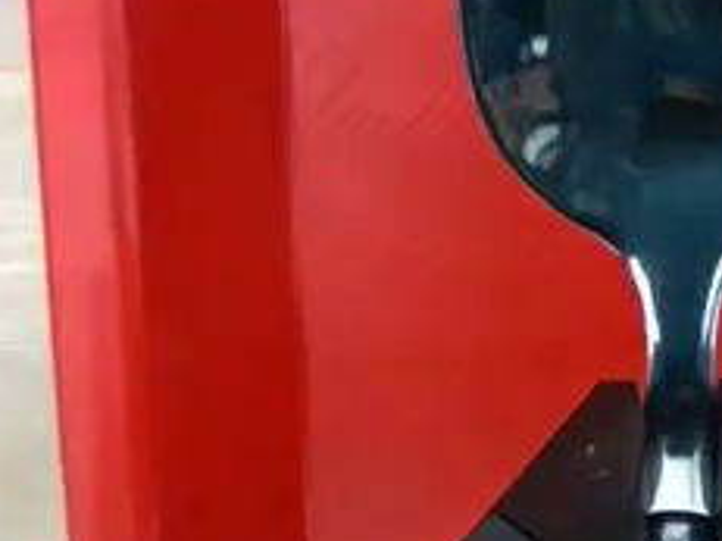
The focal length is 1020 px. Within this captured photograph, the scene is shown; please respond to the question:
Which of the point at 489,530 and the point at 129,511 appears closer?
the point at 489,530

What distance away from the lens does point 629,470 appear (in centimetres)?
7.8

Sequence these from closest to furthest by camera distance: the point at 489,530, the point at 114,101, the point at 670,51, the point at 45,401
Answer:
the point at 489,530, the point at 670,51, the point at 114,101, the point at 45,401

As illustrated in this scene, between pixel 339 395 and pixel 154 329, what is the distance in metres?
0.027

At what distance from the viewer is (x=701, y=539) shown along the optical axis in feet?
0.307

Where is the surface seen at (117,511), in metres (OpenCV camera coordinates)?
(-0.027, 0.028, 0.125)

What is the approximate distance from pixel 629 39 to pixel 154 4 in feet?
0.186

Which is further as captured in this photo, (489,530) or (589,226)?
(589,226)

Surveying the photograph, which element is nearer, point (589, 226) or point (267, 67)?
point (589, 226)

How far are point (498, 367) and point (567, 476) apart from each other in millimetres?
57

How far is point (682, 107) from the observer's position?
0.308ft

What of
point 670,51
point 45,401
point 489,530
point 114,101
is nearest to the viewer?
point 489,530

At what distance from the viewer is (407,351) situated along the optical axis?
5.36 inches

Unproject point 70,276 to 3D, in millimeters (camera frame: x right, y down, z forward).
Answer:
(-32, 1, 124)

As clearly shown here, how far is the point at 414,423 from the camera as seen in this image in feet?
0.449

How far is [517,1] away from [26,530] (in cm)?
10.0

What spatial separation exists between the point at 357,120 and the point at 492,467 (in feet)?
0.161

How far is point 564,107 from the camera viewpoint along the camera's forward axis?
97mm

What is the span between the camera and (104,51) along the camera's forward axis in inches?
4.70

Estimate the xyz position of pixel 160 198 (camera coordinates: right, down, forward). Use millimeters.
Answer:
(-22, -8, 124)

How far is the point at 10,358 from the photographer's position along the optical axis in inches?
5.74

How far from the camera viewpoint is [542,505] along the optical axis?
7.3 cm

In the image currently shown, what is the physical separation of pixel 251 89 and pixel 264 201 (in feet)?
0.046
